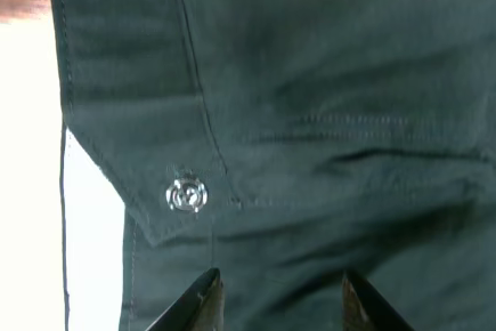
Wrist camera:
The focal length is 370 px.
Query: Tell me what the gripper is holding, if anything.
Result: The gripper doesn't appear to be holding anything.
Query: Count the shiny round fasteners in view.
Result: There is one shiny round fastener.
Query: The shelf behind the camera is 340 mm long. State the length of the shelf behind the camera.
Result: The shelf behind the camera is 340 mm long.
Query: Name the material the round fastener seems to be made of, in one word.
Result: Metal
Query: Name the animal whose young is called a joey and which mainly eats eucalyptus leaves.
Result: That animal is the koala.
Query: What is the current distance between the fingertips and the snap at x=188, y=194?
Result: 7.9cm.
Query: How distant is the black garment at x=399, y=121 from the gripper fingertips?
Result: 11.6cm.
